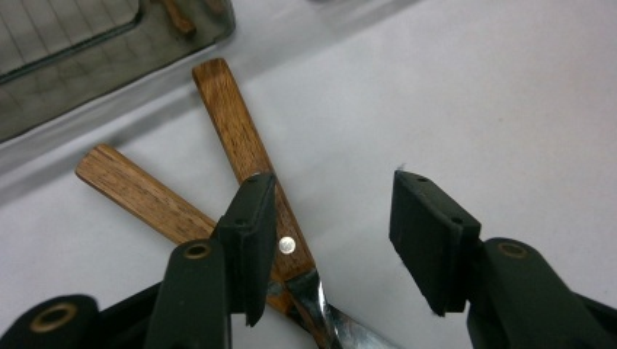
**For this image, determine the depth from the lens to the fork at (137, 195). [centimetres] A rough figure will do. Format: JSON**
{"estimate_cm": 12}

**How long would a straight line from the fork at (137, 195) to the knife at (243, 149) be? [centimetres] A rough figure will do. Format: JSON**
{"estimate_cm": 4}

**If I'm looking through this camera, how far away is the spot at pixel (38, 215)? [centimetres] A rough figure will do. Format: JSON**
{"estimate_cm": 13}

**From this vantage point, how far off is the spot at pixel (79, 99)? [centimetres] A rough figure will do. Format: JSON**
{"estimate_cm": 13}

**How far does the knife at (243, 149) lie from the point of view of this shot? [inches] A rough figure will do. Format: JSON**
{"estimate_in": 5}

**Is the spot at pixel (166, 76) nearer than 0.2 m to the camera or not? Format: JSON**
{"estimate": true}

